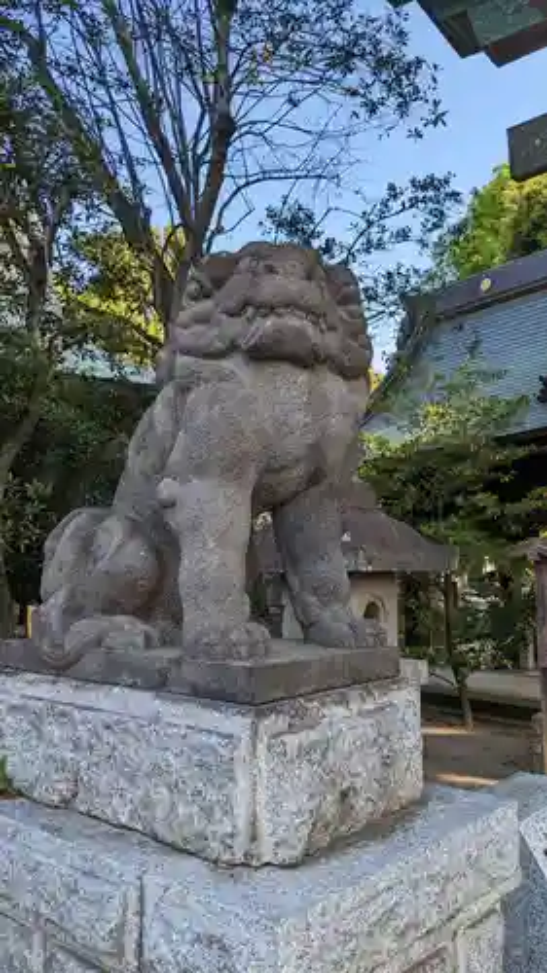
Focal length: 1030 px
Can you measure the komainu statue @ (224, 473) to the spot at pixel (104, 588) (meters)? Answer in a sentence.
The segment joining the komainu statue @ (224, 473) and the spot at pixel (104, 588) has a length of 0.38 meters.
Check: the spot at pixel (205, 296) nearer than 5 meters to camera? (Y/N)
Y
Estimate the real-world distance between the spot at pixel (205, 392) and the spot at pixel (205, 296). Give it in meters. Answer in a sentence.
The spot at pixel (205, 296) lies at a distance from the spot at pixel (205, 392) of about 0.21 meters.
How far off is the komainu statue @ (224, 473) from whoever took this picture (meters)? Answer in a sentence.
The komainu statue @ (224, 473) appears at a camera distance of 2.01 meters.
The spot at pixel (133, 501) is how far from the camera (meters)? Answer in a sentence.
The distance from the camera to the spot at pixel (133, 501) is 2.24 meters.
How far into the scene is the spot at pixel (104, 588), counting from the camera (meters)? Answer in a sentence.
From where the picture was taken, the spot at pixel (104, 588) is about 2.16 meters away.
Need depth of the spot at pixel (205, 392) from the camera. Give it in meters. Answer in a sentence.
In this image, the depth of the spot at pixel (205, 392) is roughly 2.04 meters.
